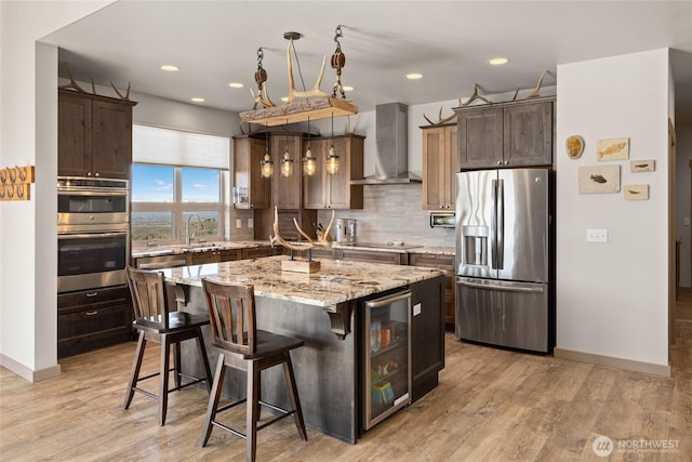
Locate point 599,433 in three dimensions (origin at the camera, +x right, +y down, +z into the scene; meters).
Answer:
(1.54, 1.23, 3.02)

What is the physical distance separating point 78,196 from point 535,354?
4500 mm

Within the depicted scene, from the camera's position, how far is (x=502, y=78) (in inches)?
196

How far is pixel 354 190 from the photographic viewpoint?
6.70 m

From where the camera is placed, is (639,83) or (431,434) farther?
(639,83)

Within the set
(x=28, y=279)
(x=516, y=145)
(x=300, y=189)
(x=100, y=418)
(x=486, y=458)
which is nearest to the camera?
(x=486, y=458)

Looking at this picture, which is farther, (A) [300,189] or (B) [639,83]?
(A) [300,189]

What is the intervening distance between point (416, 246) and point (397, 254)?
62 centimetres

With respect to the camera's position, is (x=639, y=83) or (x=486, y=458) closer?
(x=486, y=458)

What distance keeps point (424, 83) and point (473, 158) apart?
0.94m

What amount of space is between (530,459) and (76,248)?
13.4 ft

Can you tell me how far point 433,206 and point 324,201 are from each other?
1620 millimetres

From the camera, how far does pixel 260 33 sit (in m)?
3.73

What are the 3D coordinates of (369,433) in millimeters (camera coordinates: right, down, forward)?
(141, 1225, 3016)

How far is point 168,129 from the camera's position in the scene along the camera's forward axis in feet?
20.1

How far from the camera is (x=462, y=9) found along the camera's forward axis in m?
3.25

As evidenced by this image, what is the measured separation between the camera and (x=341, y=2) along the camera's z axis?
3158 mm

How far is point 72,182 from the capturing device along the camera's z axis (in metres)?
4.54

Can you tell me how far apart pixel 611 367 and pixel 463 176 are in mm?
2171

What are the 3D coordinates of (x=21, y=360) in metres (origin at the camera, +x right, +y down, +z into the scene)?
(-2.67, 1.07, 4.09)

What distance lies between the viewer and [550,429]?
3.08 metres

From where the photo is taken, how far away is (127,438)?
294 centimetres

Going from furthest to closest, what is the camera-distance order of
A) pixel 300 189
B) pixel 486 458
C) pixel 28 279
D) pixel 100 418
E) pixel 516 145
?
pixel 300 189, pixel 516 145, pixel 28 279, pixel 100 418, pixel 486 458
